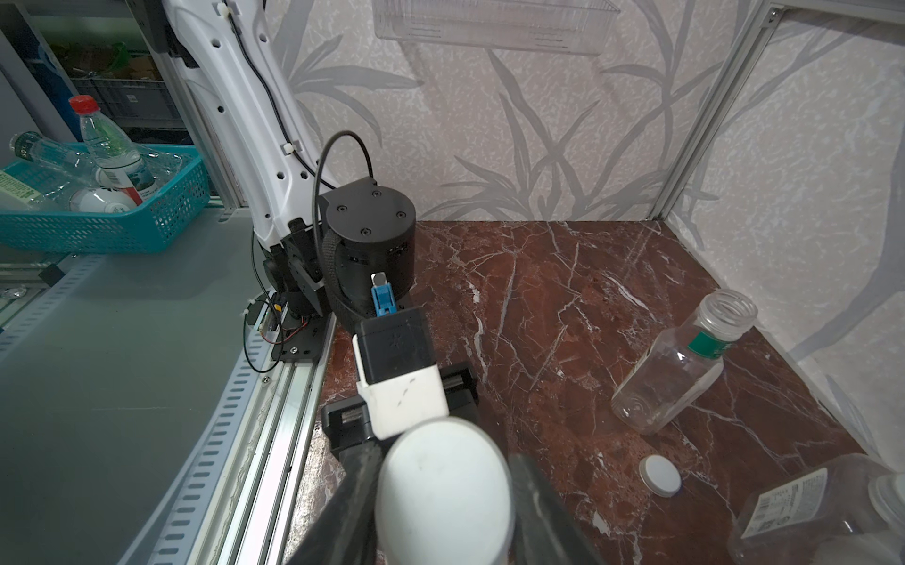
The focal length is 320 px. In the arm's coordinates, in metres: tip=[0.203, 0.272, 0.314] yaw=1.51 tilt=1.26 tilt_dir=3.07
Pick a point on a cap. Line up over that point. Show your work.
Cap: at (442, 480)
Spot straight below the gripper: (444, 466)
Offset right in the image ≈ -0.001 m
Offset up in the image ≈ -0.006 m
Image right, in the arm's axes = (cos(yaw), sin(yaw)) = (cos(1.51), sin(1.51)) = (0.061, 0.998)
Image up, in the arm's axes = (-sin(yaw), cos(yaw)) = (-0.998, 0.061)
Move = offset right × image right + offset up × image up = -0.001 × (0.061, 0.998) + (-0.006) × (-0.998, 0.061) = (0.006, -0.001) m
Target = tip + move = (0.203, 0.272) + (0.006, -0.001) = (0.209, 0.271) m
Length of the move = √(0.006² + (-0.001)²) = 0.006 m
Lined up before moving (within 0.02 m)? 0.006 < 0.02, so yes
